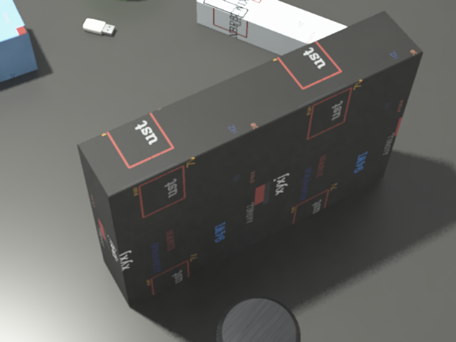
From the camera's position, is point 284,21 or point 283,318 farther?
point 284,21

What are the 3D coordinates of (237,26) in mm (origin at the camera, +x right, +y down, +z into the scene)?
(11, -168, 961)

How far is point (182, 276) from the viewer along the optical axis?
79.6cm

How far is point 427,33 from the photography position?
0.990m

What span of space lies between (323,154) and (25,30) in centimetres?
36.5

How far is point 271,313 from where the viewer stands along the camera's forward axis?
656mm

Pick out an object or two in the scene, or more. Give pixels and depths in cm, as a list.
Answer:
- USB stick (98, 27): 97.4 cm

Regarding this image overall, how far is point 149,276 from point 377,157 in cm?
25.7

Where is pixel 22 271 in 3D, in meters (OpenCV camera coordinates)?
(-0.200, 0.098, 0.807)

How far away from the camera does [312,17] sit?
3.116 feet

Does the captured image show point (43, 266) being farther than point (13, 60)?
No

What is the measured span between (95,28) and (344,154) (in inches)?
14.23

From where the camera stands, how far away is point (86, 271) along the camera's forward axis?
808 mm

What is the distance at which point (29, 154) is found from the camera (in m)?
0.883

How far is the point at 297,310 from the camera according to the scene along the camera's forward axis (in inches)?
31.08

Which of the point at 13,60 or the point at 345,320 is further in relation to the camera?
the point at 13,60

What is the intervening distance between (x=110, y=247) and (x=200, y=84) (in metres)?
0.278

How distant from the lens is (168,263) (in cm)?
76.0
